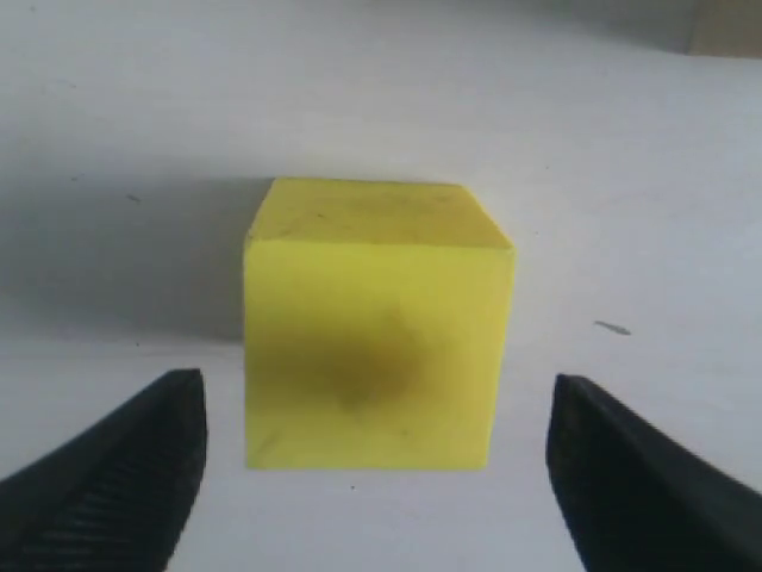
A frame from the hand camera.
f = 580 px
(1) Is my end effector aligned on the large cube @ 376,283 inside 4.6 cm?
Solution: Yes.
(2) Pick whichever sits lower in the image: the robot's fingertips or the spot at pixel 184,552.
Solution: The spot at pixel 184,552.
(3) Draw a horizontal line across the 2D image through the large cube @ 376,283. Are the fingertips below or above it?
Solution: Below.
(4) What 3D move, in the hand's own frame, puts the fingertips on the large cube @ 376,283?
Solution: Left: 0.2 cm, up: 2.3 cm and forward: 1.5 cm.
